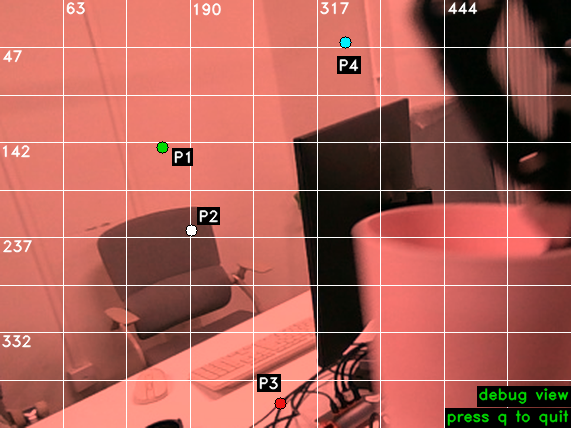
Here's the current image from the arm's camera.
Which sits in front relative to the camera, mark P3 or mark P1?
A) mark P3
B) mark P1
A)
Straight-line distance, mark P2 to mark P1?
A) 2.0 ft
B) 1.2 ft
B)
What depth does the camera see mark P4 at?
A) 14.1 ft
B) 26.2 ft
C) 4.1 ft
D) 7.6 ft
D)
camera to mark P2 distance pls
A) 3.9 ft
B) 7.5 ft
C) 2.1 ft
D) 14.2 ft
B)
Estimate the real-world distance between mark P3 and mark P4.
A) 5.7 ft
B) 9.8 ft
A)
